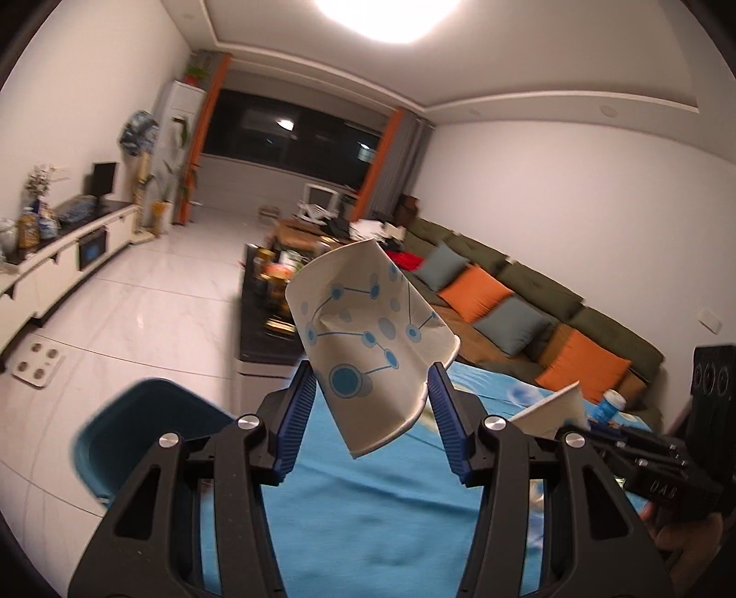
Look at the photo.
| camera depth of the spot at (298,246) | 2011 millimetres. |
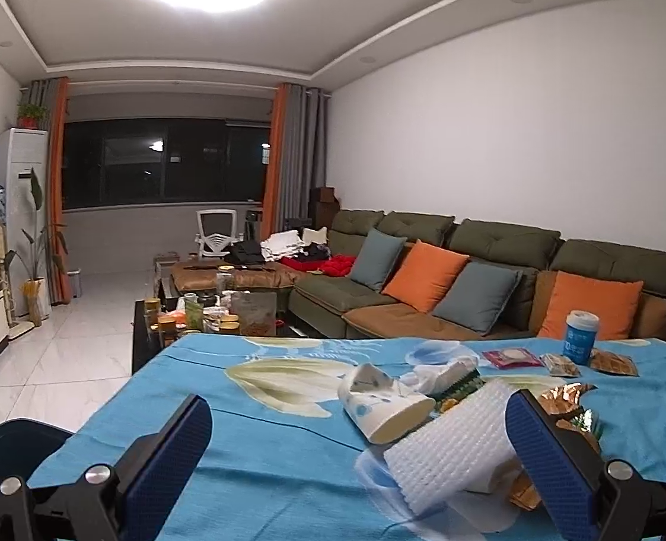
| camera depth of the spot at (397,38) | 2381 millimetres. |
